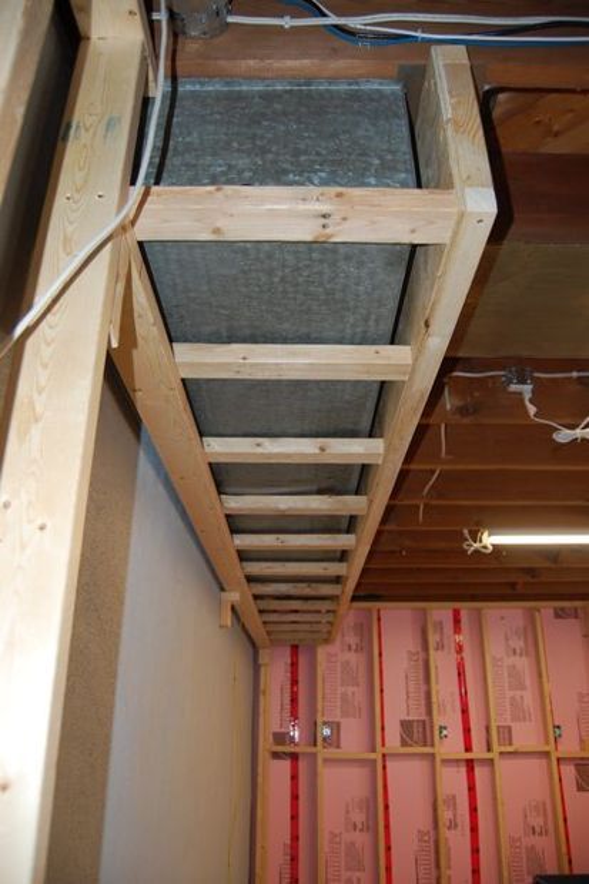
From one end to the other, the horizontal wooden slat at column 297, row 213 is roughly 1.9 ft.
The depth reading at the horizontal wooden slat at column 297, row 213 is 4.9 ft.
